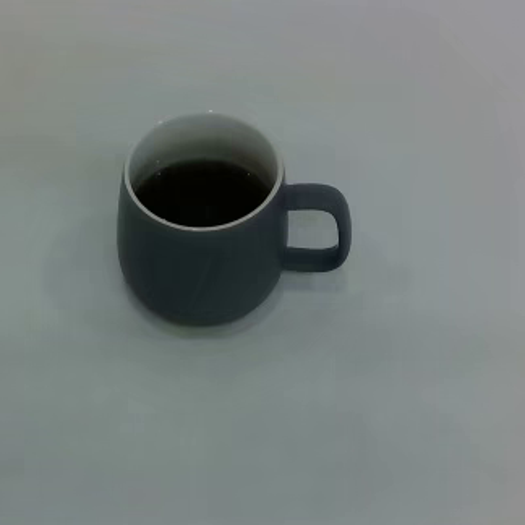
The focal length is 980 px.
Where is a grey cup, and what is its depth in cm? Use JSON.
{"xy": [204, 242], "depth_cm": 48.9}
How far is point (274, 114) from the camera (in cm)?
62.8
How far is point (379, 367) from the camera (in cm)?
53.8
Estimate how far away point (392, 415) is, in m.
0.523
